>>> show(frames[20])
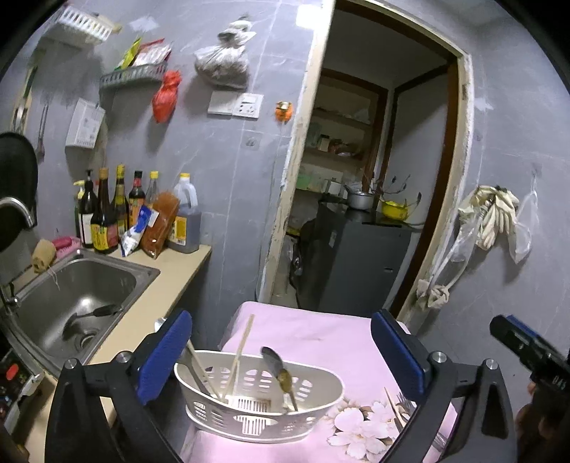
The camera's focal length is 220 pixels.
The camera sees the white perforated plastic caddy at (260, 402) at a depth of 10.6 inches.
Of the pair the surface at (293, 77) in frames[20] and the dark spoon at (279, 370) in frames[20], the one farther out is the surface at (293, 77) in frames[20].
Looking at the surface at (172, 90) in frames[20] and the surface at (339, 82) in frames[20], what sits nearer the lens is the surface at (172, 90) in frames[20].
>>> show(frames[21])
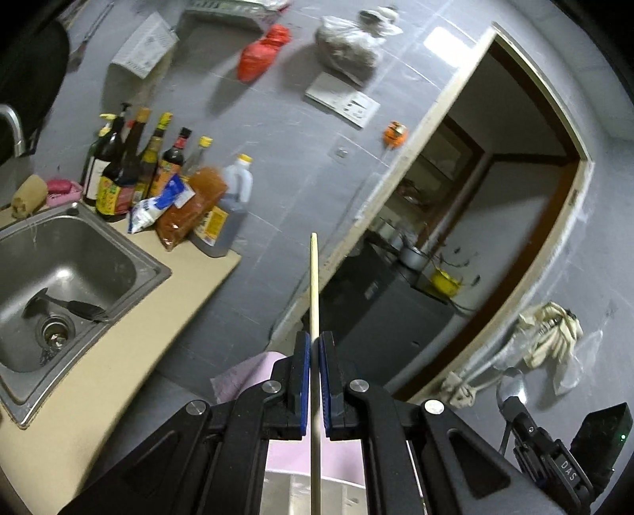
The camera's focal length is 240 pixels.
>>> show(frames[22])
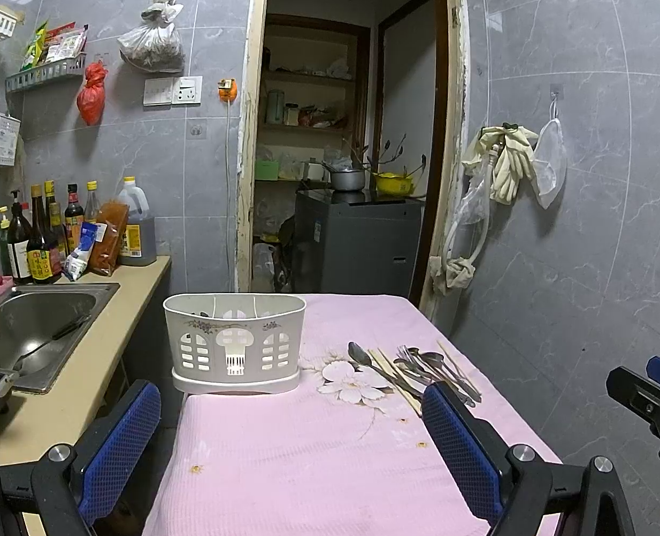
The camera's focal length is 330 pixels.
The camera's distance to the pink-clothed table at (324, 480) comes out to 11.8 inches.
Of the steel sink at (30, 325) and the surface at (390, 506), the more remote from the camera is the steel sink at (30, 325).
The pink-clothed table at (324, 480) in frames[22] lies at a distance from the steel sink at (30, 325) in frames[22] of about 31.9 inches.
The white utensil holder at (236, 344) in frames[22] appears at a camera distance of 15.5 inches.
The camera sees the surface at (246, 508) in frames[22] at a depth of 9.9 inches.
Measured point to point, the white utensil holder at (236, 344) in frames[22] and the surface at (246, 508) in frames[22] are 8.0 inches apart.
